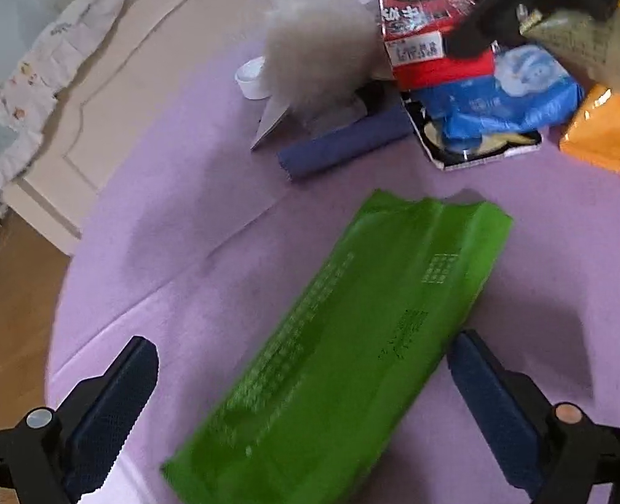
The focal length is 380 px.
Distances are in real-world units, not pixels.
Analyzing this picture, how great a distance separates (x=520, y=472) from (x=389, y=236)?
9.0 centimetres

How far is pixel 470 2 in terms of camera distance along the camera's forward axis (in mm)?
120

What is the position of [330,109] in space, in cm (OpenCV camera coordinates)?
(1.1, -7.4, 18.6)

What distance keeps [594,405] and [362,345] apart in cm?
8.0

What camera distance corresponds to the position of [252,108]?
24.4 centimetres

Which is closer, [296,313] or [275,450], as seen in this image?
[275,450]

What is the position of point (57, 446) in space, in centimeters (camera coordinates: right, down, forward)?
(-5.4, 4.3, 6.0)

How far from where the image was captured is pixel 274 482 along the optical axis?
0.10 meters

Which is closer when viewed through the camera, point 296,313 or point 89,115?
point 296,313

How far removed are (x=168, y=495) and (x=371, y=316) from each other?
0.325ft

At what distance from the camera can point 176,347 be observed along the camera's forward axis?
0.15m

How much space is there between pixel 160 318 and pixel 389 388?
0.359 feet

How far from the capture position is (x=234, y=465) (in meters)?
0.10

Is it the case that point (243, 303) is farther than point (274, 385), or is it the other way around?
point (243, 303)

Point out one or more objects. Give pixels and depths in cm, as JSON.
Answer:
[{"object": "red box", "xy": [428, 20], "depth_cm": 12.4}, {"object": "green packet", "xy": [336, 365], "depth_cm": 11.2}]

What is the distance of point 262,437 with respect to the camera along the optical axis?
106 mm

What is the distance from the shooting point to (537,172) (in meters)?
0.14

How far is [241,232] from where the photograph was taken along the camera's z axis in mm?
178
